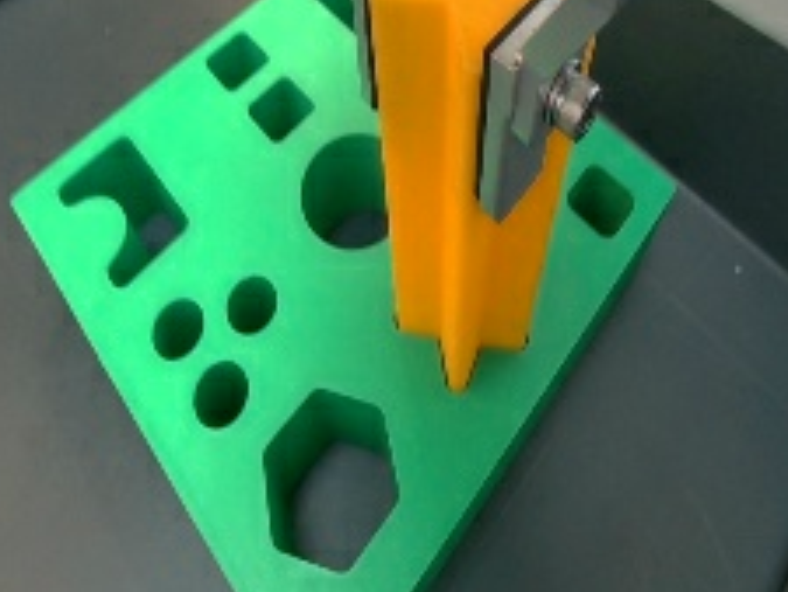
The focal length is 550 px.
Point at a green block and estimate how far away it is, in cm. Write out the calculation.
Pixel: (208, 236)
Opposite edges: (68, 155), (514, 446)
Apparent span = sqrt((514 - 68)^2 + (446 - 155)^2) = 533 px
True span ≈ 23.6 cm
Depth = focal length * true span / apparent span = 550 * 23.6 / 533 = 24.4 cm
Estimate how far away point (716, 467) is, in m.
0.257
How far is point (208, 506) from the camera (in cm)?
20.1
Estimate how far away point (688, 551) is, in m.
0.242
